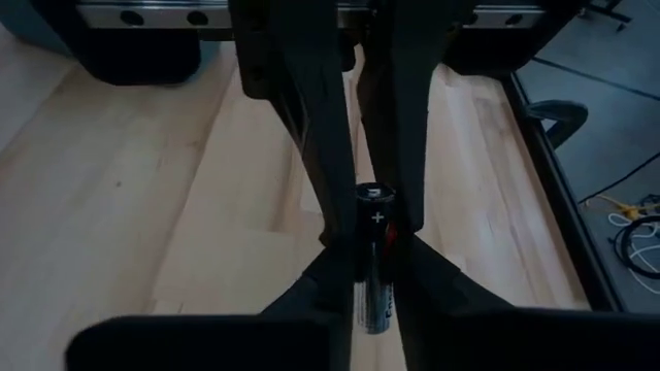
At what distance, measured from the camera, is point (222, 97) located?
34.7 cm

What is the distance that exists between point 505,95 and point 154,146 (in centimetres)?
48.3

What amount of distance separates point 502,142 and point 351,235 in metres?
0.41

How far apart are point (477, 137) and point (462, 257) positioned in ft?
0.61

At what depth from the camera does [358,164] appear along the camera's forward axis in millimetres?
346

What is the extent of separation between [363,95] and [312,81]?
44 mm

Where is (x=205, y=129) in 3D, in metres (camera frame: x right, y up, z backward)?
(-0.120, 0.054, -0.318)

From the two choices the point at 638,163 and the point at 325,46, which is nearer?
the point at 325,46

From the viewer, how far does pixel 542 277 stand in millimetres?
327

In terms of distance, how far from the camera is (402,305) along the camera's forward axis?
0.08 meters

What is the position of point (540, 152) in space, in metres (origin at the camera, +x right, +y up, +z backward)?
(0.267, 0.044, -0.427)

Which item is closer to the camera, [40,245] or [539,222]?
[40,245]

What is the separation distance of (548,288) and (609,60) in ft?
12.14

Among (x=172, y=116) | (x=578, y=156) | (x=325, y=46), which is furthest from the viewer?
(x=578, y=156)

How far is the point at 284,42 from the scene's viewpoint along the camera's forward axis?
0.309ft

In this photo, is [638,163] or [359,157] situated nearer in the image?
[359,157]

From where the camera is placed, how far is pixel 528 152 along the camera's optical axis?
1.450ft

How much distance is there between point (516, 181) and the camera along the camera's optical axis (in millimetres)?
400

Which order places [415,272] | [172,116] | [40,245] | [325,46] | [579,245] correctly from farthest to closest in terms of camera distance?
[579,245], [172,116], [40,245], [325,46], [415,272]

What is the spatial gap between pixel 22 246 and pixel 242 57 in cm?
22.2

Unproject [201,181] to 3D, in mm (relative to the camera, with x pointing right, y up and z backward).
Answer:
(-111, 4, -285)

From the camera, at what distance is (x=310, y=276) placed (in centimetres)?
7.3

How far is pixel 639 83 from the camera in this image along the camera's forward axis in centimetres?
283.9
